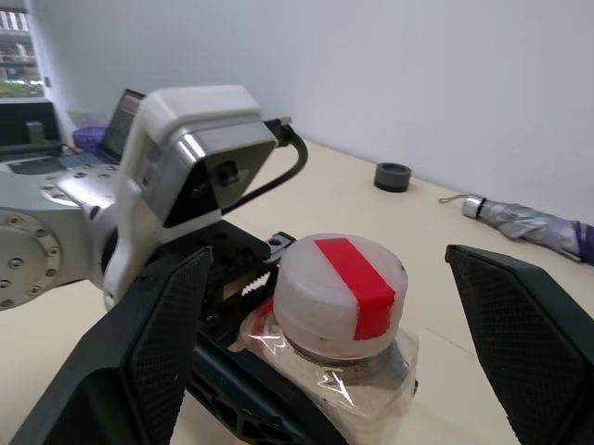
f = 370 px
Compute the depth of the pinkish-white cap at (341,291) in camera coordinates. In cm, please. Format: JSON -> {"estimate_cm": 9.6}
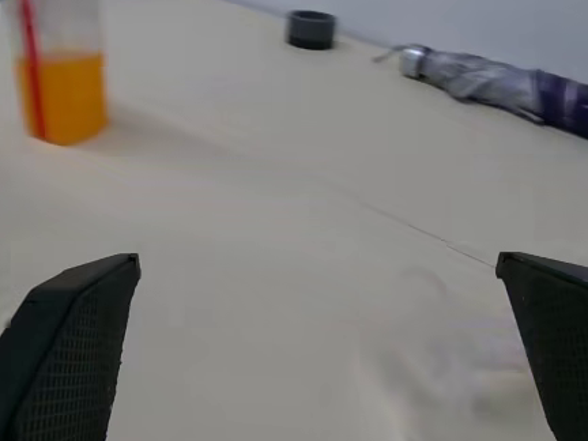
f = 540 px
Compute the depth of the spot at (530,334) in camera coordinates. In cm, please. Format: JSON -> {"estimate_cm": 9.5}
